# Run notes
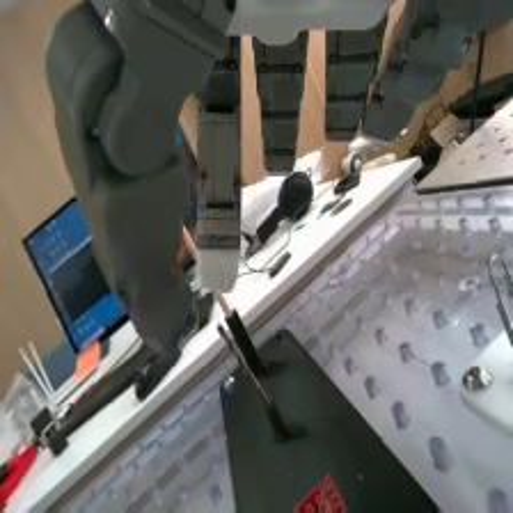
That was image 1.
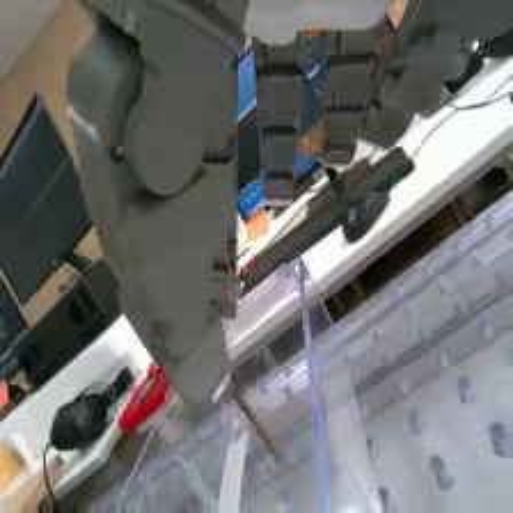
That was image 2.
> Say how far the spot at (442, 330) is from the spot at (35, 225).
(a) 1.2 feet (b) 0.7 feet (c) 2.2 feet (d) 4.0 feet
d
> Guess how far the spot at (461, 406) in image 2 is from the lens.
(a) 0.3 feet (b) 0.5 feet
b
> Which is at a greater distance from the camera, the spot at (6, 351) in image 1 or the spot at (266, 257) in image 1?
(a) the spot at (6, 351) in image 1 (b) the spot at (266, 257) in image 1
a
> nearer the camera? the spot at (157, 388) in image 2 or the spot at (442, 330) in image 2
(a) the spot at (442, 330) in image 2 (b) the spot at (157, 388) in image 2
a
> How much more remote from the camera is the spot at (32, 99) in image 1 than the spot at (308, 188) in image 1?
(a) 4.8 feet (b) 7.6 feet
a
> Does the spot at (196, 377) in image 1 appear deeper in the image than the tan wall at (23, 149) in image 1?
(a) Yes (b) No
b
